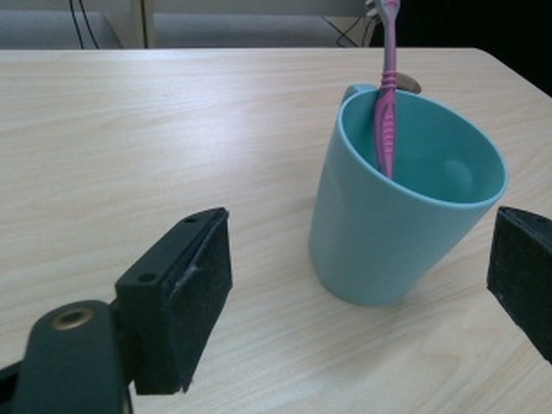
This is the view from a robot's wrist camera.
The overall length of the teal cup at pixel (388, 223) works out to 120 millimetres.
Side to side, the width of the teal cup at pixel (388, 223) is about 74 millimetres.
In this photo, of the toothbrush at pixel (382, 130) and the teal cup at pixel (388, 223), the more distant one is the toothbrush.
